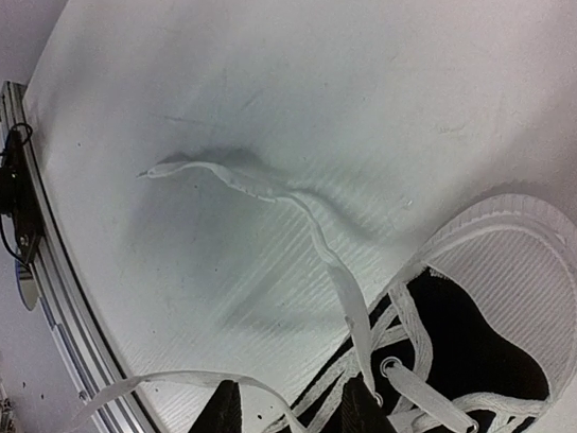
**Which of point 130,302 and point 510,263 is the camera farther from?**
point 130,302

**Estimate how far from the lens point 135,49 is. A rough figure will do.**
285 millimetres

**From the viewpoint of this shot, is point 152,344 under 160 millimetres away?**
no

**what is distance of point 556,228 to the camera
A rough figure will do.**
106 millimetres

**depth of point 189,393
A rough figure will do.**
251 millimetres

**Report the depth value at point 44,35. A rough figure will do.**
417 millimetres

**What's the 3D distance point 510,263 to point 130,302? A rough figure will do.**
279 millimetres

